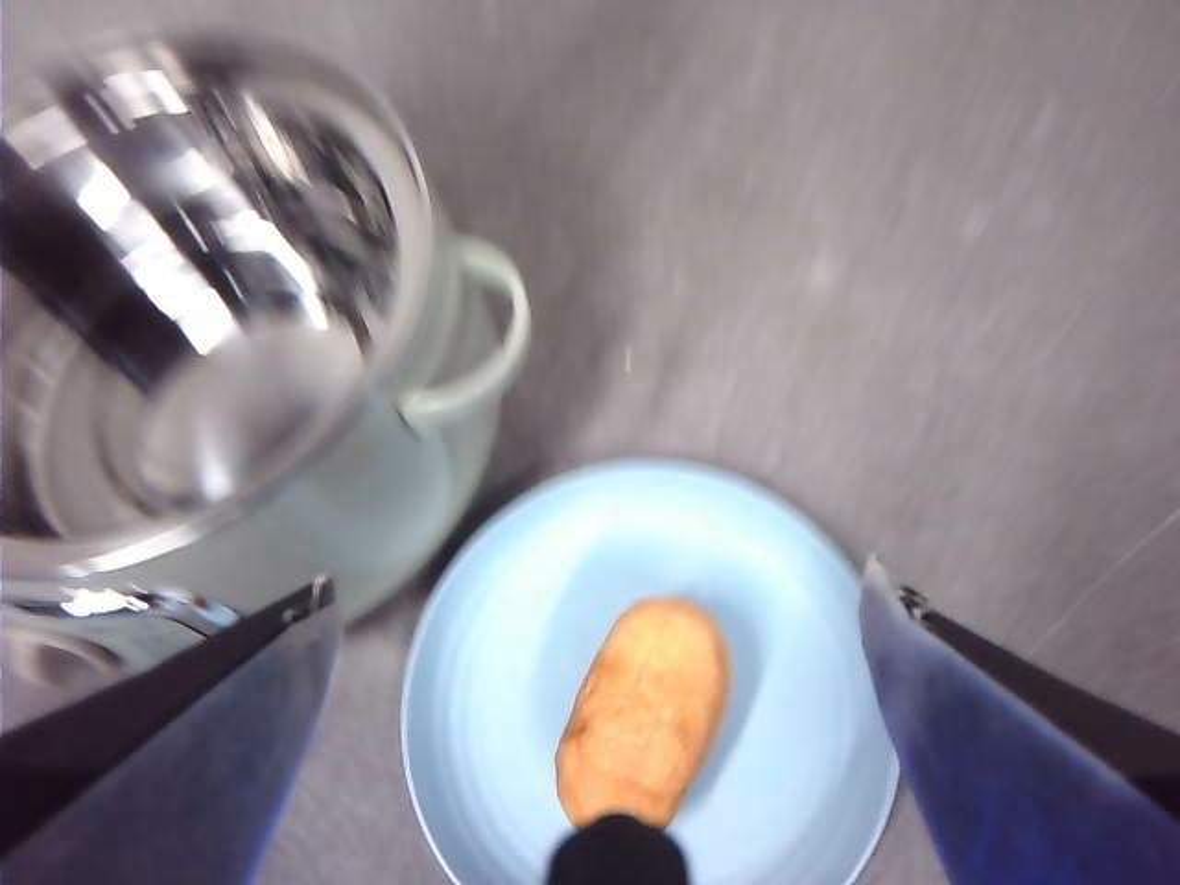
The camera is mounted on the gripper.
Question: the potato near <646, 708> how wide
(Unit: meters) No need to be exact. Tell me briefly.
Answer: The potato near <646, 708> is approximately 0.05 meters in width.

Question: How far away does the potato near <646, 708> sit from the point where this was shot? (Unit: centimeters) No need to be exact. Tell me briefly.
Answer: The estimated depth of the potato near <646, 708> from the camera is 30 centimeters.

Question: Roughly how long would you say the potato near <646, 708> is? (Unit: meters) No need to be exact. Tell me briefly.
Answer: The estimated length of the potato near <646, 708> is 0.08 meters.

